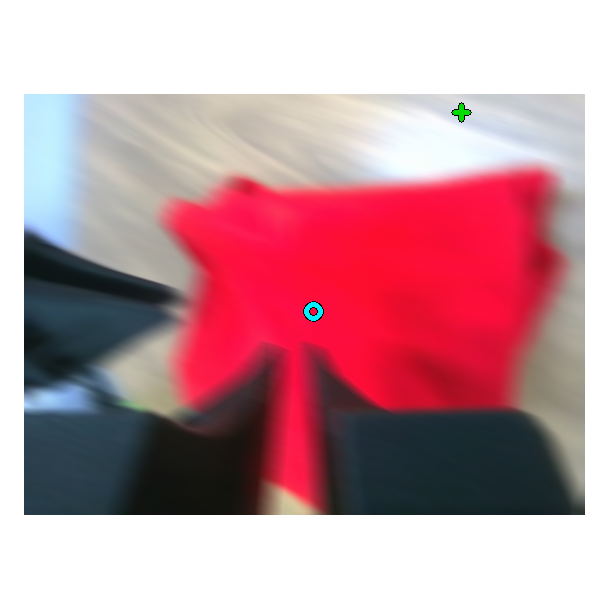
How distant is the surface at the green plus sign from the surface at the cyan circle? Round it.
About 5 in apart.
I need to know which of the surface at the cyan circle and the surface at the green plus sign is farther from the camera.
The surface at the cyan circle is deeper.
